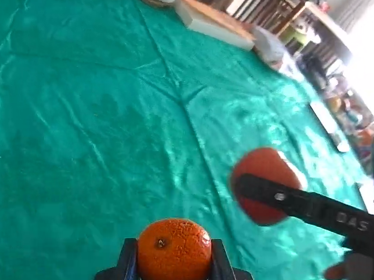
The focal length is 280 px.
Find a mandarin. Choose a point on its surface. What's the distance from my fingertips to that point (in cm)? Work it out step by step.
Where the fingertips would meet: pixel (172, 248), depth ≈ 13.1 cm
Mandarin: pixel (174, 256), depth ≈ 10.6 cm
Ahead = object depth − fingertip depth = 10.6 − 13.1 = -2.5 cm
Right of the fingertips ≈ 0.1 cm
Down from the fingertips ≈ -0.3 cm
Total distance = √(ahead² + right² + down²) = √((-2.5)² + 0.1² + (-0.3)²) = 2.5 cm
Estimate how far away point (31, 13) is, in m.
0.32
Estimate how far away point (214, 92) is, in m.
0.44
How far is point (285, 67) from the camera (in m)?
0.66
